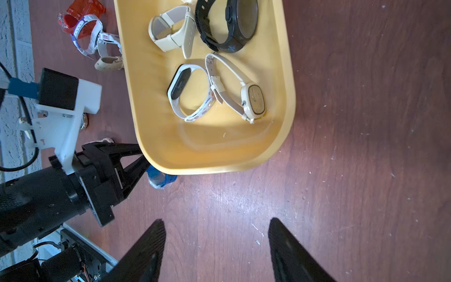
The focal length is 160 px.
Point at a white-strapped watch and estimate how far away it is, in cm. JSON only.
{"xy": [251, 110], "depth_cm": 15.7}
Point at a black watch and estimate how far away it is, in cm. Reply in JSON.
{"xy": [242, 10], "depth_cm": 14.9}
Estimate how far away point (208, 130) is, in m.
0.206
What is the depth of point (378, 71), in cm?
13.3
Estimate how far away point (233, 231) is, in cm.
20.7
